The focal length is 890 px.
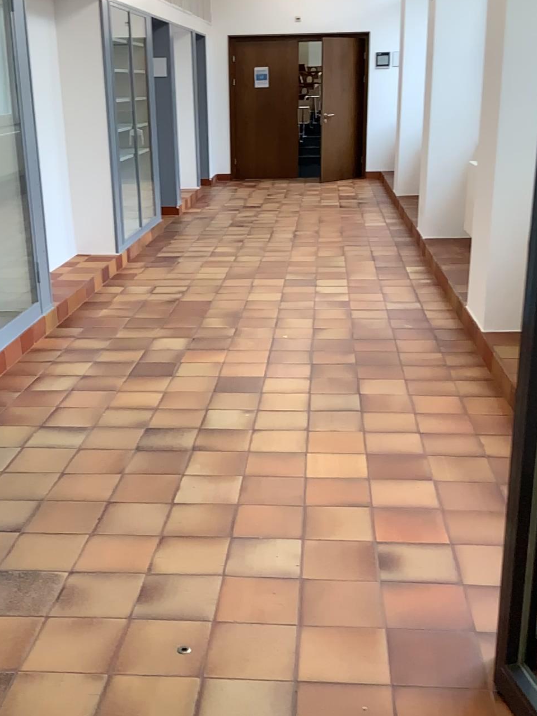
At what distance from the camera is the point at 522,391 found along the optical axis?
2.08m

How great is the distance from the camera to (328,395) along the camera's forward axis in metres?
4.45

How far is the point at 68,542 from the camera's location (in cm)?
304

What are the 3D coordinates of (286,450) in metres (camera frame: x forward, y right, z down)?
(3.81, 0.08, 0.39)

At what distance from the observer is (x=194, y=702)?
225 centimetres

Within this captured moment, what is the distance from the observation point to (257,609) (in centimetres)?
266

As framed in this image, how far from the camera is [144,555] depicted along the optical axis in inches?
117

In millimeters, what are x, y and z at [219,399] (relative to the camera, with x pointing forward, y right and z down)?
(4411, -242, 207)

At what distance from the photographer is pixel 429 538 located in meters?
3.07

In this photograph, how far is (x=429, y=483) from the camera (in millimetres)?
3481

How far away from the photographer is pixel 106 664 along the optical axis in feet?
7.86

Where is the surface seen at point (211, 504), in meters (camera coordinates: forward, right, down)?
(3.32, -0.21, 0.55)
